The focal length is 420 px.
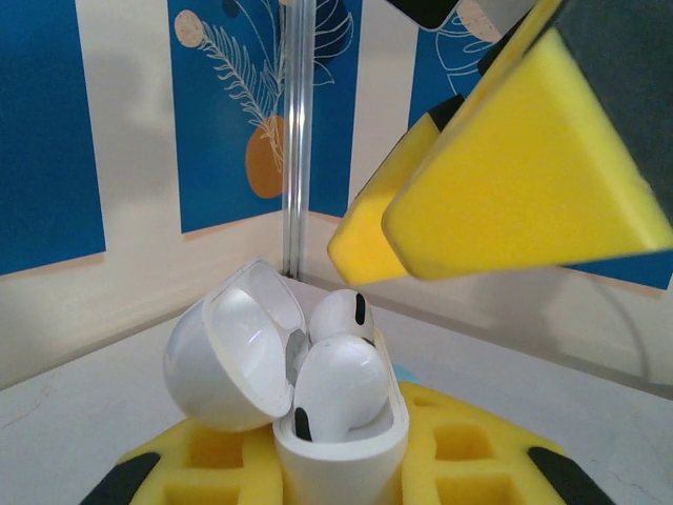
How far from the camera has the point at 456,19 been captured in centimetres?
64.3

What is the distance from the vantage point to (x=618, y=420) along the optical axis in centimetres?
49.1

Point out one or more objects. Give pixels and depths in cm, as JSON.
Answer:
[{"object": "white charging case", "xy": [342, 447], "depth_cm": 6.5}]

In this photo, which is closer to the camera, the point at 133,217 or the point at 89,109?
the point at 89,109

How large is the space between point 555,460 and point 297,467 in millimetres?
41

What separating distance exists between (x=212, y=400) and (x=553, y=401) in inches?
22.20

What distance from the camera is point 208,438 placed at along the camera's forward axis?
0.076 meters

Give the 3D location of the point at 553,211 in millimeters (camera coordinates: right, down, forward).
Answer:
(32, -6, 61)

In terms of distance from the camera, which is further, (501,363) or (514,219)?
(501,363)

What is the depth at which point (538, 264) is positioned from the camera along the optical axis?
6.5cm

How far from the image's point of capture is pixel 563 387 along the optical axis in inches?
21.59

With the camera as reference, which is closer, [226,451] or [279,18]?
[226,451]

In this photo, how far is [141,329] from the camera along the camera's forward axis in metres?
0.655

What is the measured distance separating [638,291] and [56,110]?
808 millimetres

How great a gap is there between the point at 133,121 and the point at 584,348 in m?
0.753

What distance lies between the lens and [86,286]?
568mm

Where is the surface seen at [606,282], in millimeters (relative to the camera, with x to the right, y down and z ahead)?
(399, 45, 607)

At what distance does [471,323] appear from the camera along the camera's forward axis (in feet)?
2.428
